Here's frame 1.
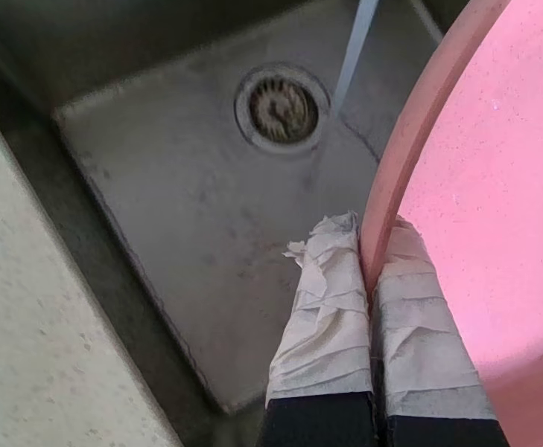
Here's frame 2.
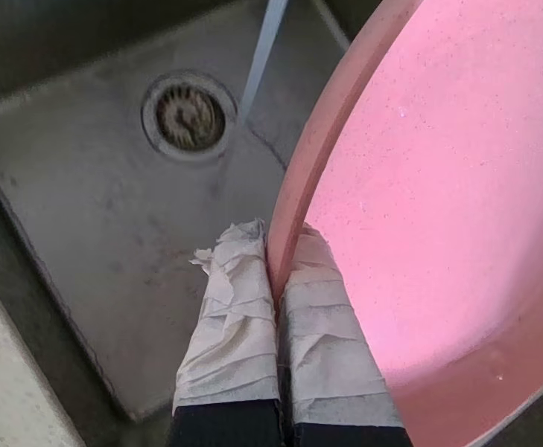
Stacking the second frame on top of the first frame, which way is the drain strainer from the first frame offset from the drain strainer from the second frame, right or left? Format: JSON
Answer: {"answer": "right"}
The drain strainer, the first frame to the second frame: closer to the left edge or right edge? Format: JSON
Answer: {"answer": "left edge"}
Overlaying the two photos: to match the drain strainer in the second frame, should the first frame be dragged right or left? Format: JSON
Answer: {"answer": "left"}
